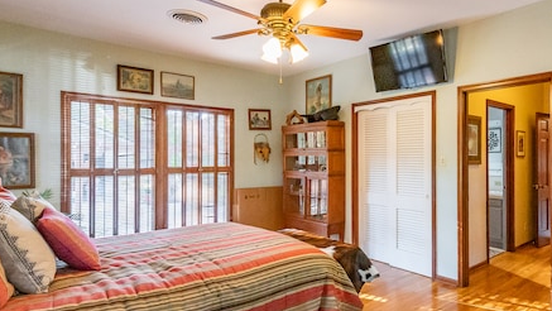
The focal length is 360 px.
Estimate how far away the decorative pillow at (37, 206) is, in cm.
181.9
